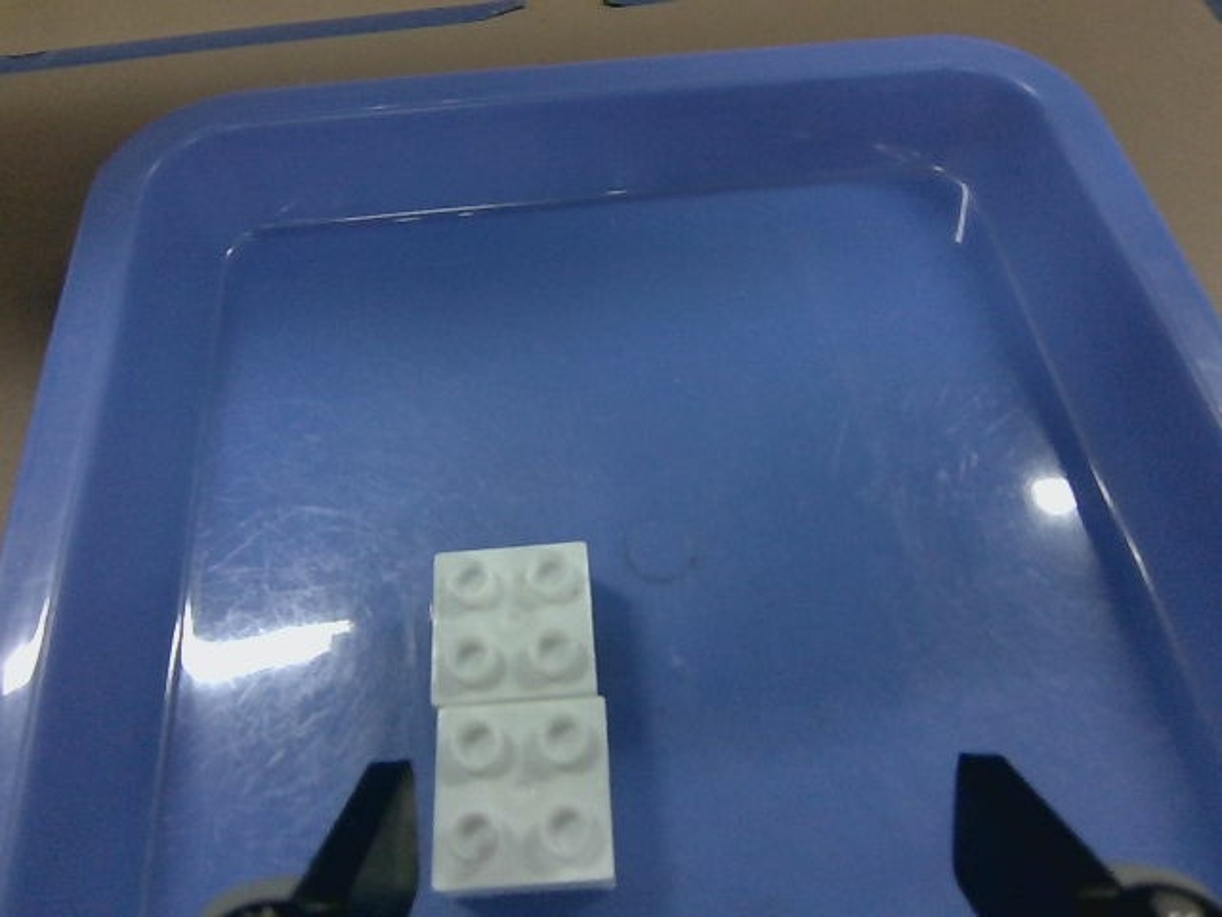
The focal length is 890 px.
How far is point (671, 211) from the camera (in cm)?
26.0
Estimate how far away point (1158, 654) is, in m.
0.192
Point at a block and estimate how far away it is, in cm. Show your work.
Location: (524, 784)
Endpoints: (437, 801), (608, 791)
Apparent size = √((608 − 437)² + (801 − 791)²) = 171 px
Real size ≈ 3.1 cm
Depth = focal length × real size / apparent size = 890 × 3.1 / 171 = 16.1 cm
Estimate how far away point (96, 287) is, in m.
0.211
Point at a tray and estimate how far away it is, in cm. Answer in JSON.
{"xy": [833, 333], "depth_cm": 23.6}
